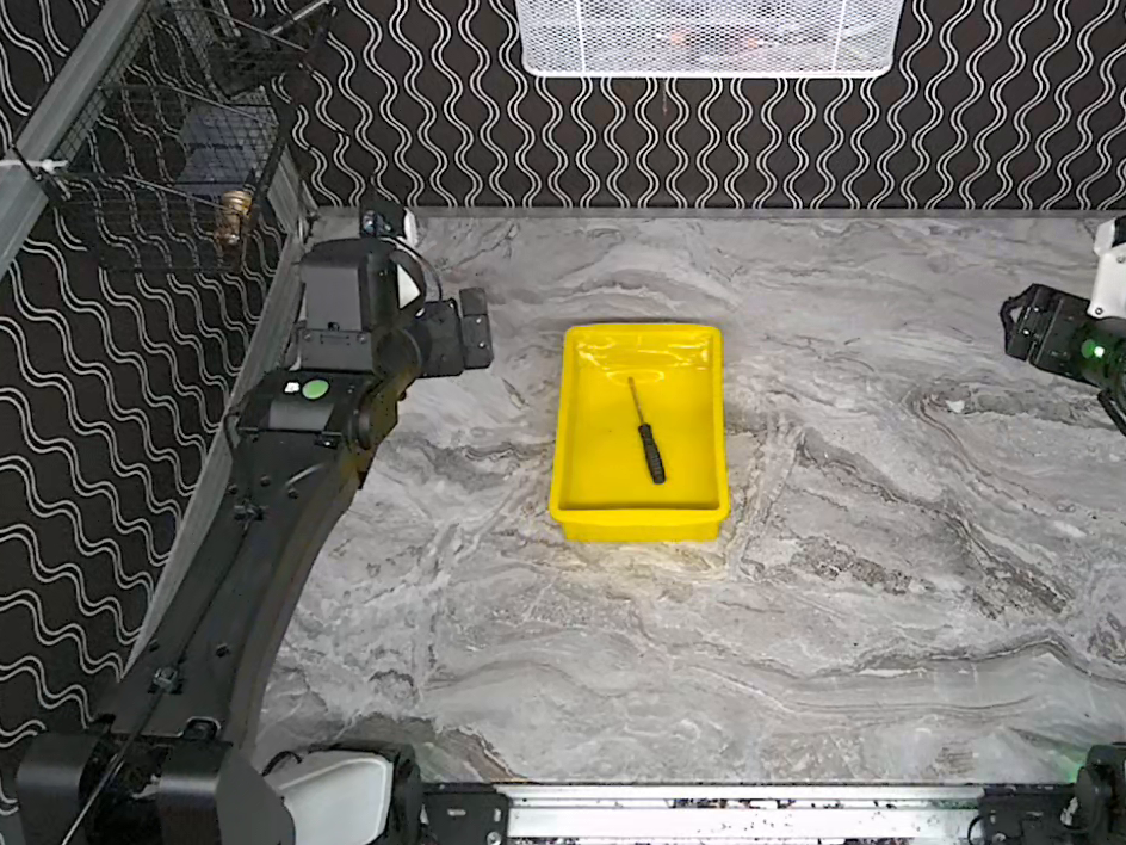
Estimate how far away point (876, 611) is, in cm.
88.8
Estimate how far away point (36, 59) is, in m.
0.765
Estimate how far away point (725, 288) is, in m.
1.149
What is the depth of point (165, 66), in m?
0.955
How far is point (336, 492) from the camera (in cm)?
53.5
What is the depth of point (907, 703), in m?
0.837
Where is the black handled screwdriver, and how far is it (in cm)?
(656, 472), 96.5 cm
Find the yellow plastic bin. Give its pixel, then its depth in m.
(602, 488), 0.959 m
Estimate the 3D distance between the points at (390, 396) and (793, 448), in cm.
52.7
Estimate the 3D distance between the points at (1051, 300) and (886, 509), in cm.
33.0
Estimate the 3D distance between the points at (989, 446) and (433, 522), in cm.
62.0
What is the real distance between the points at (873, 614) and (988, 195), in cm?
63.9
